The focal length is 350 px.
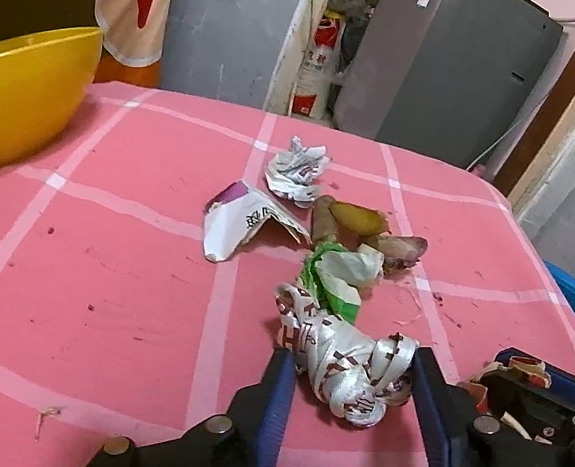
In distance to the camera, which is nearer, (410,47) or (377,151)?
(377,151)

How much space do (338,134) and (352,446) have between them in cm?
25.6

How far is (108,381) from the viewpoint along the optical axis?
0.100 m

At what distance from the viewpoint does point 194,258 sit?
155 mm

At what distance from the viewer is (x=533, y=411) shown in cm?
9.5

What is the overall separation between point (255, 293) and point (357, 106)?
1.239 m

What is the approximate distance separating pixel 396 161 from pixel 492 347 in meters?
0.185

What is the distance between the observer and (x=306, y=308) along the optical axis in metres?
0.118

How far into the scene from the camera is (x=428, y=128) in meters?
1.060

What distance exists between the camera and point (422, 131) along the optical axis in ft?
3.507

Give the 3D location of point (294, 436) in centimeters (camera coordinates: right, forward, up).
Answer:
(0.0, 10.2, -6.6)

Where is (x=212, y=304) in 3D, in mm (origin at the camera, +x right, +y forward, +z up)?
(-31, 138, -28)

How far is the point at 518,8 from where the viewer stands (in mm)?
745

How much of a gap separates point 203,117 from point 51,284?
0.170m

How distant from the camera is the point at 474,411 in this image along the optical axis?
0.230ft

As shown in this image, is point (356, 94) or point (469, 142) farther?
point (356, 94)

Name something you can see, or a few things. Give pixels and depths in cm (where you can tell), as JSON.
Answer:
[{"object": "balled foil wrapper", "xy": [296, 170], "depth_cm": 21.1}, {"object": "crumpled silvery wrapper", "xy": [348, 369], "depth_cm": 10.3}, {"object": "yellow bowl", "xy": [5, 96]}, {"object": "green-and-white bag", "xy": [342, 278], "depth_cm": 14.0}]

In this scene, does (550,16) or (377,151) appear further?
(550,16)
